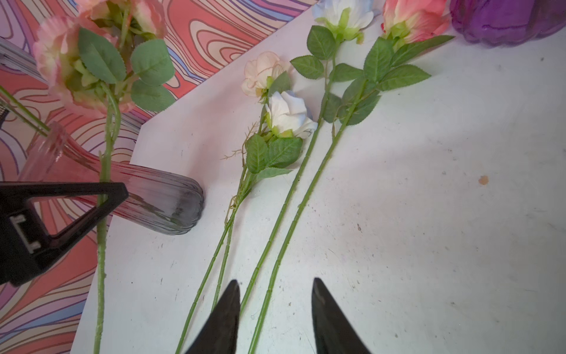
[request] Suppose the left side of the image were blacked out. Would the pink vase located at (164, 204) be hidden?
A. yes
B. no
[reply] A
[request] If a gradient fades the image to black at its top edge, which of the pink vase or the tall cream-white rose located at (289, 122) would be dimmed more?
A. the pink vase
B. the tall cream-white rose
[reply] B
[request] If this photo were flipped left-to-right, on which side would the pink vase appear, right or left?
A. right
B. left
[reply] A
